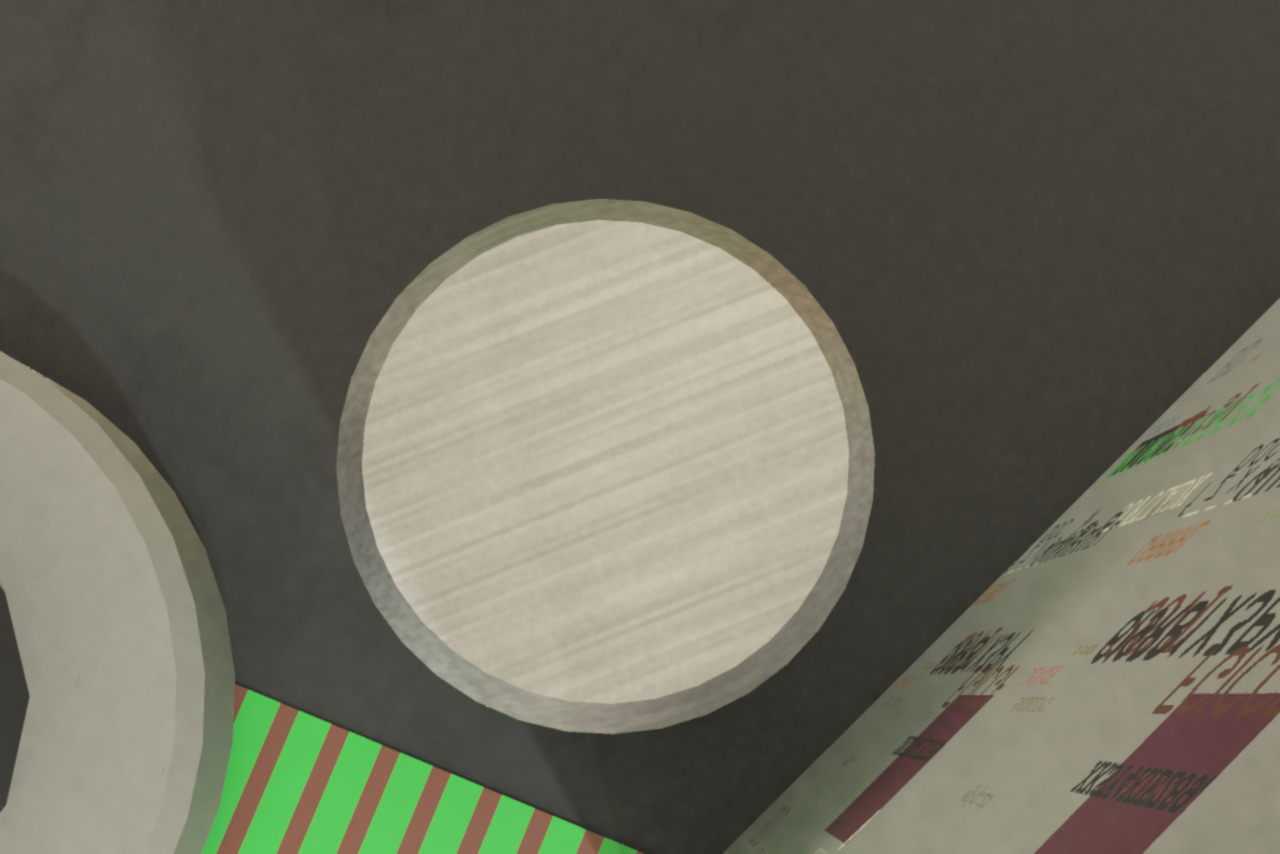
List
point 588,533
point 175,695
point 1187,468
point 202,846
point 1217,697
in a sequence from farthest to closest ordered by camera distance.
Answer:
point 202,846, point 175,695, point 1187,468, point 588,533, point 1217,697

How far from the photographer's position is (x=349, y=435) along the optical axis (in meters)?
0.271

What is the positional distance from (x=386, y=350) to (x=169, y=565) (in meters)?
0.092

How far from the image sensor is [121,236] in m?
0.385

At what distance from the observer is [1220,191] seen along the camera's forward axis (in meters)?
0.388

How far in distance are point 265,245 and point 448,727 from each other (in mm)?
99

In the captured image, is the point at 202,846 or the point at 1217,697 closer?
the point at 1217,697

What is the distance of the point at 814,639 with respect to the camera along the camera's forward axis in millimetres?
375

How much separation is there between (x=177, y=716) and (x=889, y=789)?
0.436 feet

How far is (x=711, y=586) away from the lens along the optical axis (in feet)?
0.875

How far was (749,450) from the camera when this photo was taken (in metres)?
0.269

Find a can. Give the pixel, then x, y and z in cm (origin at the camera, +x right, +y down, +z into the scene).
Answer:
[605,466], at (-0.5, 0.5, 26.9)

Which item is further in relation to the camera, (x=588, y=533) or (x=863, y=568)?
(x=863, y=568)

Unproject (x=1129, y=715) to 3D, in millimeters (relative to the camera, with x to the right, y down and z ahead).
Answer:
(45, 27, 183)

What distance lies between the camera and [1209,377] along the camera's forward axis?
36.7 cm

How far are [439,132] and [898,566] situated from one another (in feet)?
0.401

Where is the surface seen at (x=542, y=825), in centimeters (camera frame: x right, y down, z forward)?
(-1.8, 7.4, 36.9)

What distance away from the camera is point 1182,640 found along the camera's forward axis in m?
0.191
